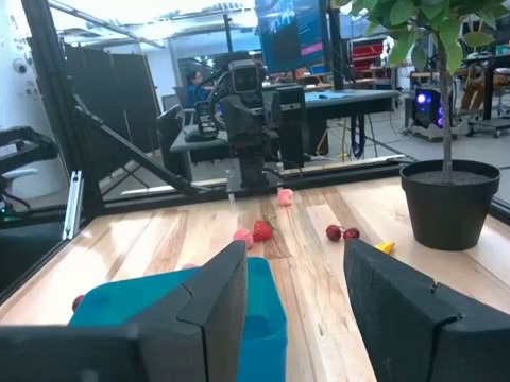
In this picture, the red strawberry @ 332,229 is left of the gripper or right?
Right.

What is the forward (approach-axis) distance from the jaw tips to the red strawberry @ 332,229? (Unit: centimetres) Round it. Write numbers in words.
Thirty-seven centimetres.

